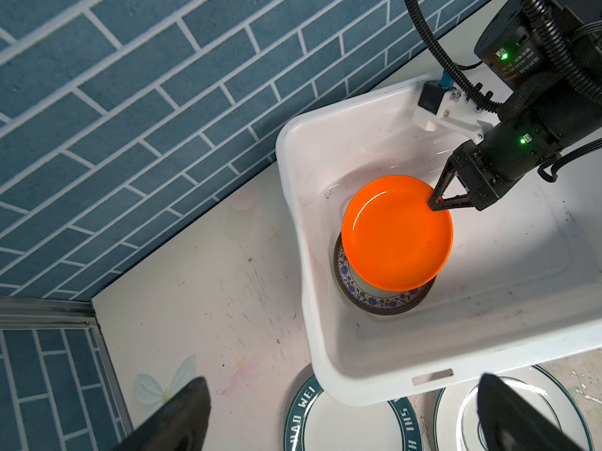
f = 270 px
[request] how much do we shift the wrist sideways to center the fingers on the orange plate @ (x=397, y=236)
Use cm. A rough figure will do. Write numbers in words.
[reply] right by eight centimetres
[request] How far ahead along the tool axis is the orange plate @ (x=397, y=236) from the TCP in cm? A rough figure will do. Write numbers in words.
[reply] twenty-eight centimetres
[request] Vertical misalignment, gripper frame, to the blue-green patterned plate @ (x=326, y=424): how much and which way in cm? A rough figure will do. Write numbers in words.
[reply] down by thirty centimetres
